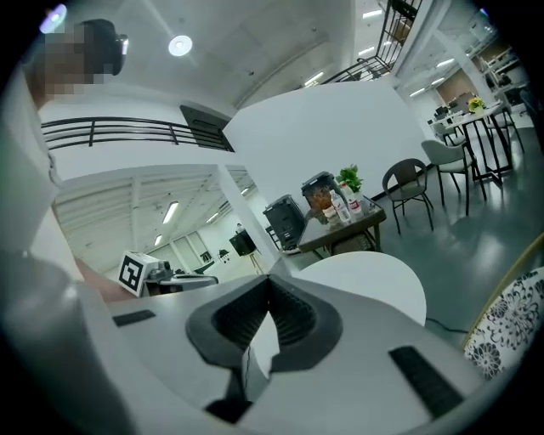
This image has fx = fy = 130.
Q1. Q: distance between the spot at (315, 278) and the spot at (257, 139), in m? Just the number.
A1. 3.32

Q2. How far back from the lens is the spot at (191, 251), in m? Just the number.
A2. 5.49

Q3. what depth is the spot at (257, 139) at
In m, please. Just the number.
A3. 2.96

